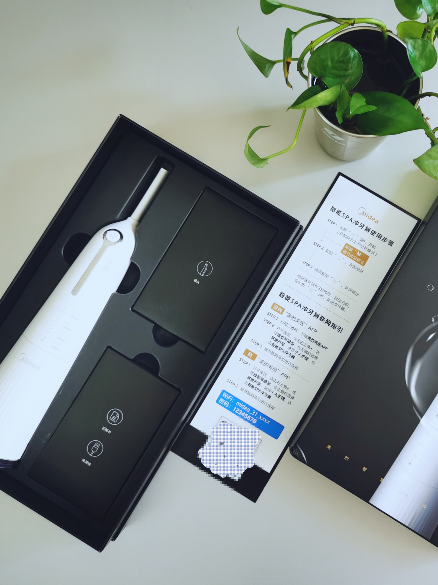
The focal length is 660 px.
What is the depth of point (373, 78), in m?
0.514
